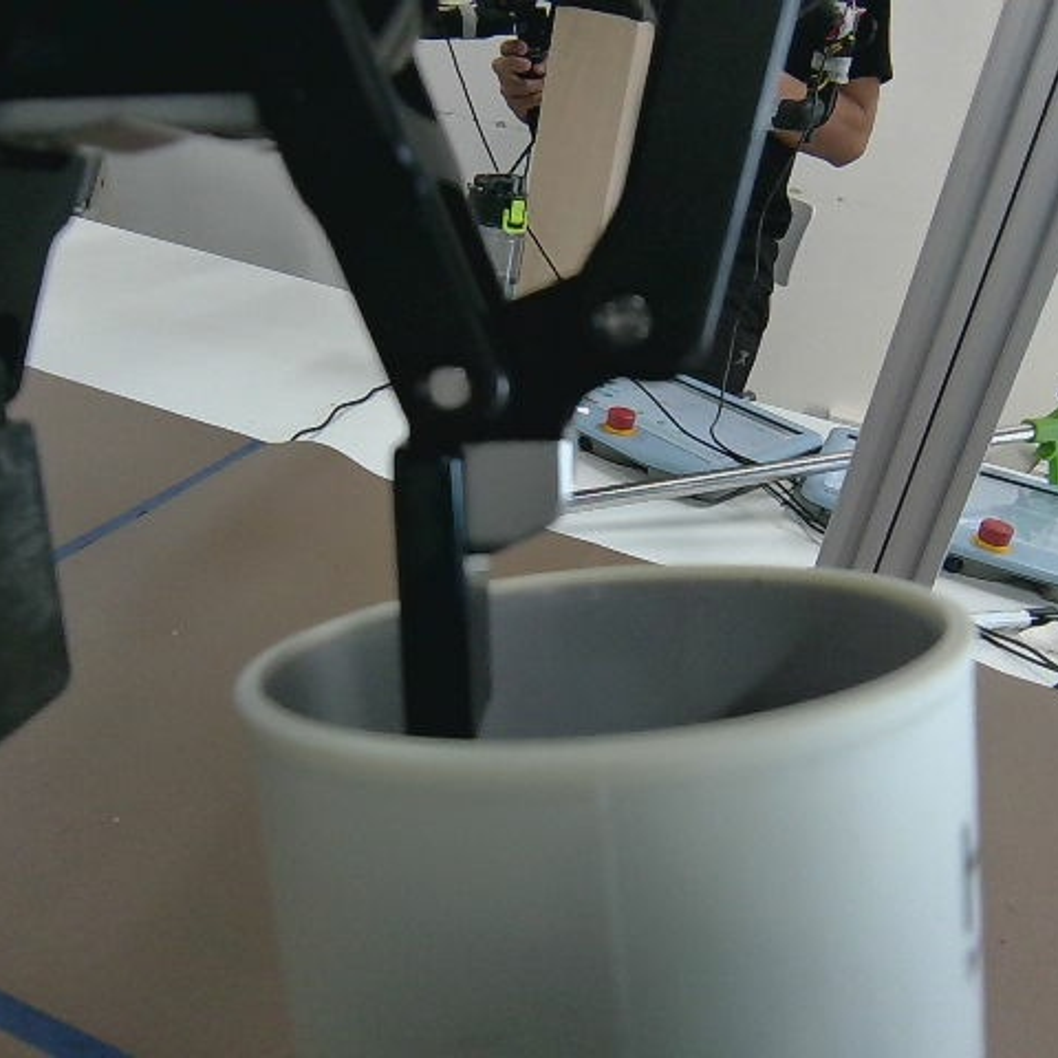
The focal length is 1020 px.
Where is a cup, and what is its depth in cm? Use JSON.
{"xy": [697, 847], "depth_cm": 9.5}
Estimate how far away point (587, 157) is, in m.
1.144
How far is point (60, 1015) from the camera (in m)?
0.309
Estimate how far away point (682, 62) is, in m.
0.109
